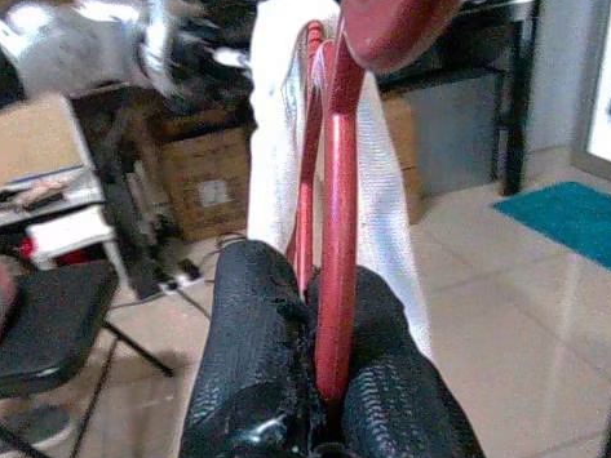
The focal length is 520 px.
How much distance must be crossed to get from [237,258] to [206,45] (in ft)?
1.106

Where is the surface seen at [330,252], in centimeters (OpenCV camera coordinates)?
(0.3, 0.3, 6.4)

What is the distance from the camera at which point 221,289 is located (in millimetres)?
79

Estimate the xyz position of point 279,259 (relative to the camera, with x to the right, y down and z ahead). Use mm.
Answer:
(-5, 5, 89)

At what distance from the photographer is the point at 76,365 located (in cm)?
89.0

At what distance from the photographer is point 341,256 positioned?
64 millimetres

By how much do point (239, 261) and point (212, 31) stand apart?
0.345 m

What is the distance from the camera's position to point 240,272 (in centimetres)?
8.0

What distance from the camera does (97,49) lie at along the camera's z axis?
0.384 meters

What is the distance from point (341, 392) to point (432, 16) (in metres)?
0.043

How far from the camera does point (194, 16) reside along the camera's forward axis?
38.9 cm

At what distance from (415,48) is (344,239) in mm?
23

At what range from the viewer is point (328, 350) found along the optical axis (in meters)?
0.062

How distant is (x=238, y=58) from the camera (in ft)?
1.240

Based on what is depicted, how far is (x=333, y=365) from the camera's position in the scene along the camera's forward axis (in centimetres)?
6.2

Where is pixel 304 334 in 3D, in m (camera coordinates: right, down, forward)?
(0.000, 0.013, 0.066)

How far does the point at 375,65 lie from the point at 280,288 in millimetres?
33
